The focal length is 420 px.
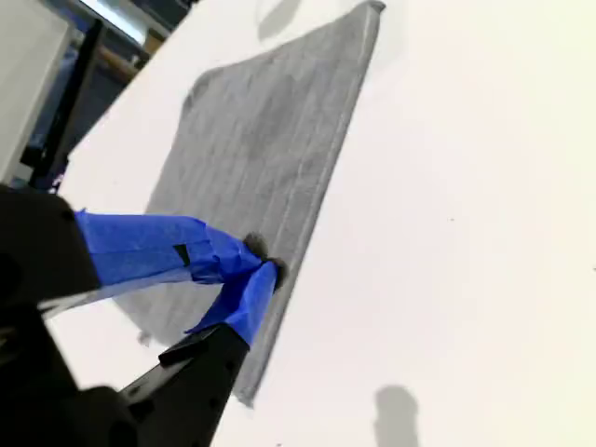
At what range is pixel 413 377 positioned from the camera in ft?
0.64

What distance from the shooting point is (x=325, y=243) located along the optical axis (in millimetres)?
264

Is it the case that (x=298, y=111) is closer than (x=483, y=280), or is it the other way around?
(x=483, y=280)

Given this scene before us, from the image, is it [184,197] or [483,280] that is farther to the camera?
[184,197]

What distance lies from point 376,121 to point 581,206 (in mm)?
135

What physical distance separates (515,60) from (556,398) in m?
0.16

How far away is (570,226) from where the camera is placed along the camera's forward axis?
17.0 cm

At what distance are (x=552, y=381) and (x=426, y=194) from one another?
104 millimetres

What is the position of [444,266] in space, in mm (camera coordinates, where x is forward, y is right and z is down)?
(202, 69, 21)

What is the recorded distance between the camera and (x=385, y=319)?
21.5cm

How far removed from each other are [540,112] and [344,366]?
0.16m

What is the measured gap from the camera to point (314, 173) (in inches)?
11.60

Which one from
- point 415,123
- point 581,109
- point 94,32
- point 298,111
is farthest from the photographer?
point 94,32

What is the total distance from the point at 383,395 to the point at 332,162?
15.2 cm

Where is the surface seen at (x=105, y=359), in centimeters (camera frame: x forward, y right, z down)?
(42.0, -19.4, 13.6)

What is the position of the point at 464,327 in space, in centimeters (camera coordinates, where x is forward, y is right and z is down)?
(18.6, 7.2, 4.6)

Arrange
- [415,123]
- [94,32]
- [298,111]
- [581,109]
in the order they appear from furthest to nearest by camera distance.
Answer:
[94,32], [298,111], [415,123], [581,109]

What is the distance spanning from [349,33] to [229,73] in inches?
6.87

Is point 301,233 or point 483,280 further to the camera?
point 301,233

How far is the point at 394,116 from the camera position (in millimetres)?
263

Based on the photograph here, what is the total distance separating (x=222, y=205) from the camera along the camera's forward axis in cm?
36.7

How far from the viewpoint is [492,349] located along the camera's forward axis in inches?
6.89

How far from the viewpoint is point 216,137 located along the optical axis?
1.396ft
